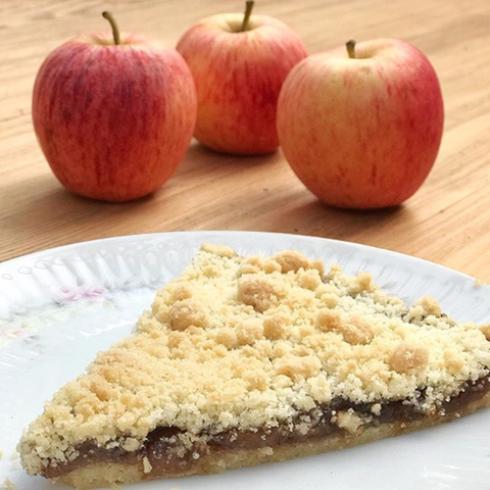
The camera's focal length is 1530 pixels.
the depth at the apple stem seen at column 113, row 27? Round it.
0.67 m

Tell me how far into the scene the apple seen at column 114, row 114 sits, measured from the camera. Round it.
0.66 m

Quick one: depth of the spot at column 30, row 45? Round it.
0.88 m

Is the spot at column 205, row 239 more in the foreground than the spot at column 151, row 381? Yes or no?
no

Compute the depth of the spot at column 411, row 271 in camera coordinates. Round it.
0.59 m

